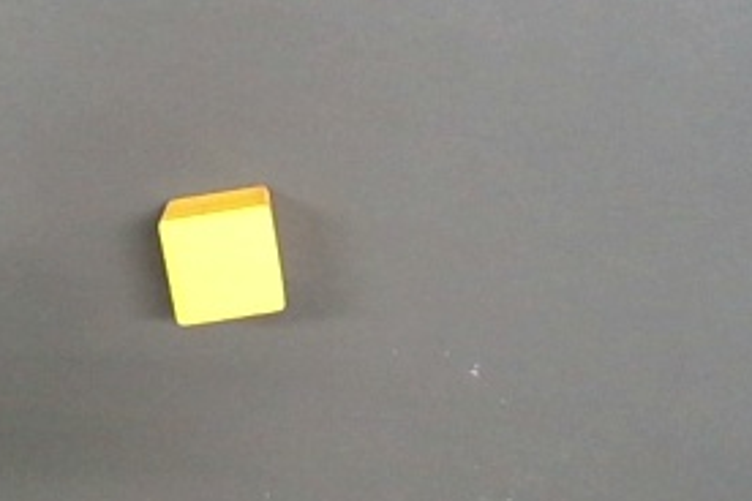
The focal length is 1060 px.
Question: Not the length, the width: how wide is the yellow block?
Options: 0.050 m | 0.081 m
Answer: 0.050 m

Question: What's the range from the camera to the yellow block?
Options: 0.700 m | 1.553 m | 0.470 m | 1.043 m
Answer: 0.470 m

